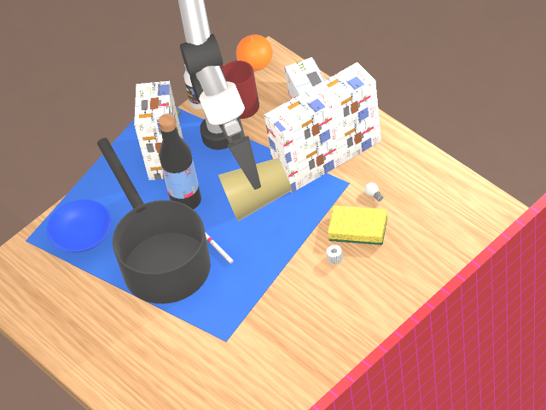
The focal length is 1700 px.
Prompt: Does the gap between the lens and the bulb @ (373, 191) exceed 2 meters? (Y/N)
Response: Y.

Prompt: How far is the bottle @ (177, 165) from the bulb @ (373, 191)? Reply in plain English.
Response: Just about 0.37 meters.

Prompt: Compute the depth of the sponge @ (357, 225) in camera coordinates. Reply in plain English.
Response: The sponge @ (357, 225) sits about 3.15 meters away.

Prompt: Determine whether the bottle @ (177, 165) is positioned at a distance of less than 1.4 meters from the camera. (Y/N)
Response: N.

